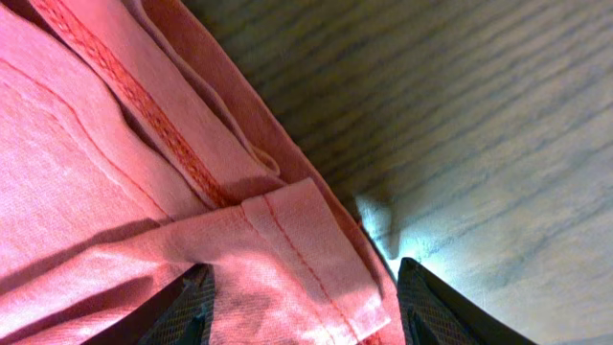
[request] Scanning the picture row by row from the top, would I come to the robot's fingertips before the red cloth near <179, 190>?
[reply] no
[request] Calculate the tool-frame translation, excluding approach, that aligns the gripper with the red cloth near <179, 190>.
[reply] left: 3.5 cm, then up: 3.0 cm
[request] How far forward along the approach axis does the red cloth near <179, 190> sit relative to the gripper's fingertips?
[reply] 0.6 cm
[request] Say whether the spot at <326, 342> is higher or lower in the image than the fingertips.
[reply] lower
